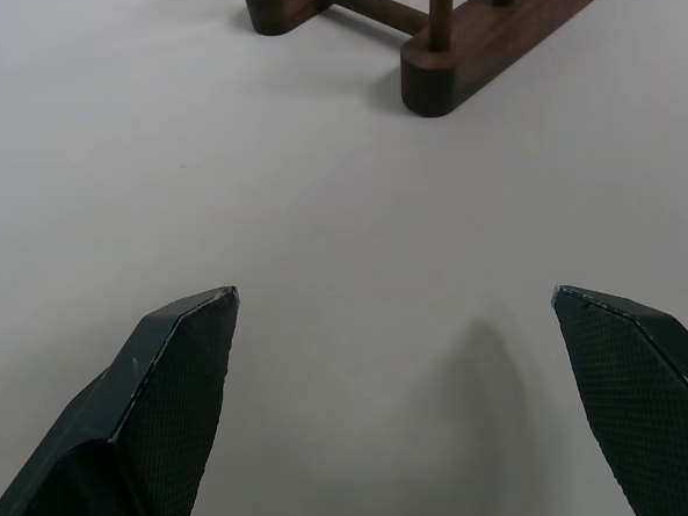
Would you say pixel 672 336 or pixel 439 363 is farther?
pixel 439 363

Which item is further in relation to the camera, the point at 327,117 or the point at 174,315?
the point at 327,117

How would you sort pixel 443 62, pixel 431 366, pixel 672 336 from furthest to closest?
pixel 443 62
pixel 431 366
pixel 672 336

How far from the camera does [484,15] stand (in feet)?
0.61

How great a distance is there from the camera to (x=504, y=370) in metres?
0.12

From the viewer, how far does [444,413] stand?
0.366 feet

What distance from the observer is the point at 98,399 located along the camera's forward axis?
2.41 inches

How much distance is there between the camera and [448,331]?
0.406ft

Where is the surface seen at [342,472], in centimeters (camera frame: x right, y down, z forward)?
(0.0, 5.0, 10.4)

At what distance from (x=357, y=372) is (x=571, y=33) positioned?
186mm

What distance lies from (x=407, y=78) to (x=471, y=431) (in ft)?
0.43

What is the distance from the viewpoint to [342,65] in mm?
203

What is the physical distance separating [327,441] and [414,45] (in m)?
0.15

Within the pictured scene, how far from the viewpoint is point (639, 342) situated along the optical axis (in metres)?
0.07

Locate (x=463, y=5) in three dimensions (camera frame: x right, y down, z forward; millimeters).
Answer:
(50, -107, 191)

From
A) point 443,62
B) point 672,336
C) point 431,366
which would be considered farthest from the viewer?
point 443,62

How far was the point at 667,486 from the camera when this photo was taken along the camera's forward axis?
64 mm

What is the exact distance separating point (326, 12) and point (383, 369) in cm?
19.3

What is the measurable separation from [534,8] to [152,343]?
0.20 m

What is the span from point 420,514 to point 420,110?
0.462ft

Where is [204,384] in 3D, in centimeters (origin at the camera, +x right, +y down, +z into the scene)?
(-2.5, 2.2, 8.1)

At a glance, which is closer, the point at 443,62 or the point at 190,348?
the point at 190,348

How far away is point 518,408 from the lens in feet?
0.36
